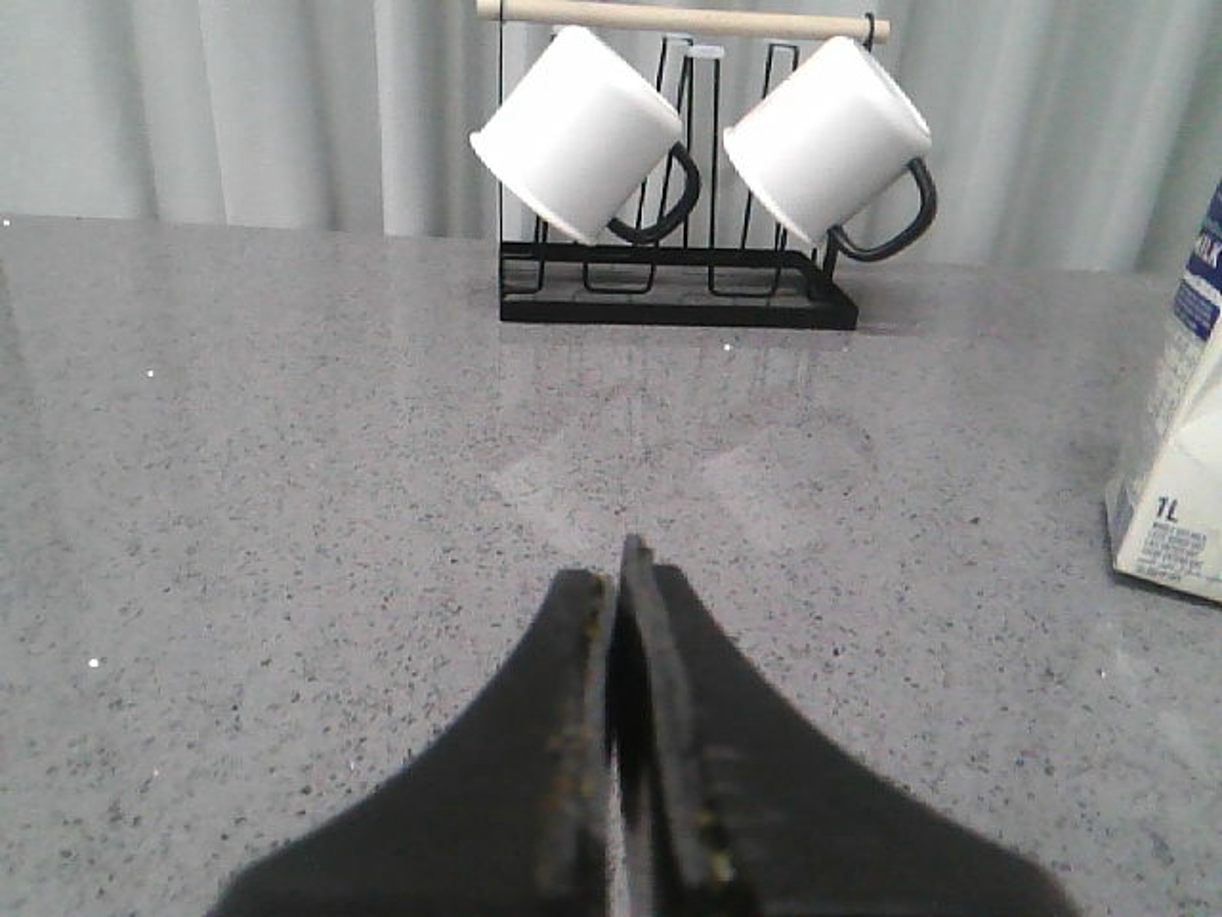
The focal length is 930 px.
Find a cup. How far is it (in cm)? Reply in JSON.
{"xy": [583, 128], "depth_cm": 49.2}
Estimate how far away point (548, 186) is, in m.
0.504
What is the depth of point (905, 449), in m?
0.448
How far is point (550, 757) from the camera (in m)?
0.074
